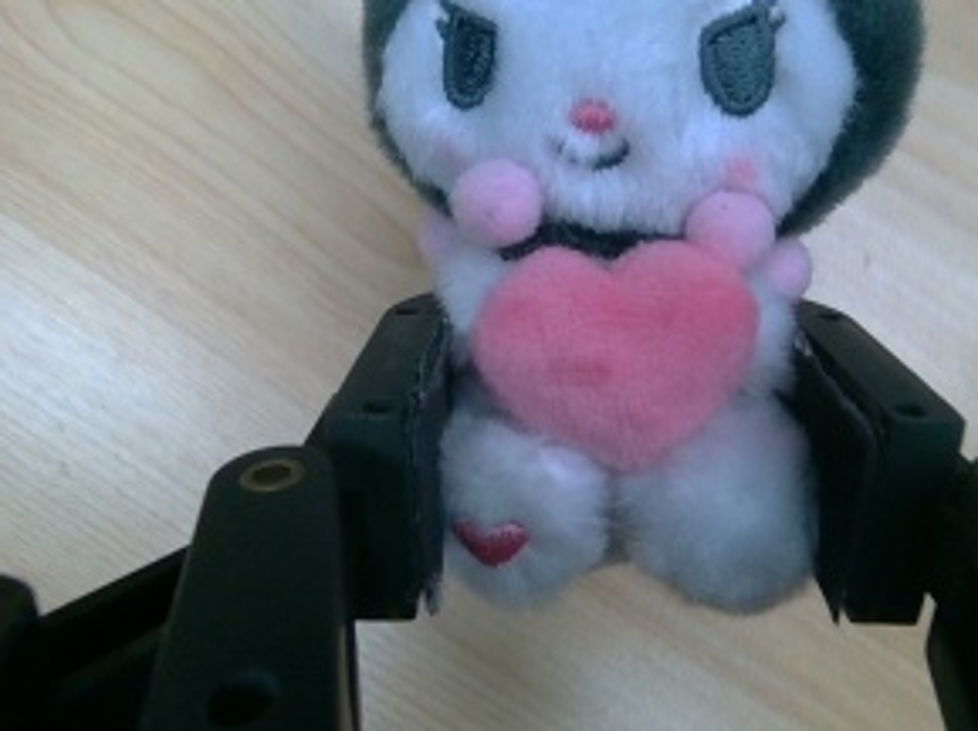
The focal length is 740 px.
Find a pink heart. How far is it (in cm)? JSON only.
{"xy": [614, 346], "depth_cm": 6.6}
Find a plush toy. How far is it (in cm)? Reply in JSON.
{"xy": [644, 72], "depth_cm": 6.6}
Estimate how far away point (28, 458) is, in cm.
16.0
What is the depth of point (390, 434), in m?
0.071
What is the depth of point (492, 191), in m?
0.069
